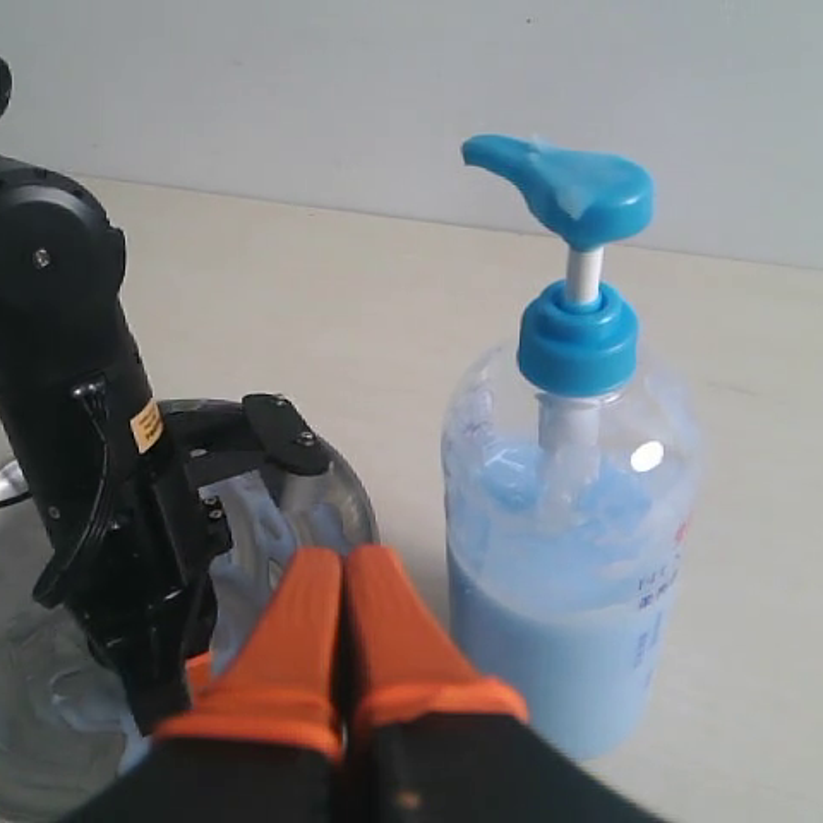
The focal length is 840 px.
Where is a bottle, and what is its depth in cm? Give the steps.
Pixel: (575, 568)
Edge pixels: (441, 441), (698, 459)
Span in pixels = √((698 − 441)² + (459 − 441)²) = 258 px
Physical span ≈ 8.3 cm
Distance from the camera = focal length × physical span / span in pixels = 840 × 8.3 / 258 = 27.0 cm
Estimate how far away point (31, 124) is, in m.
0.82
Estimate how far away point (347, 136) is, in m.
0.69
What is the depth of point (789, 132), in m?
0.55
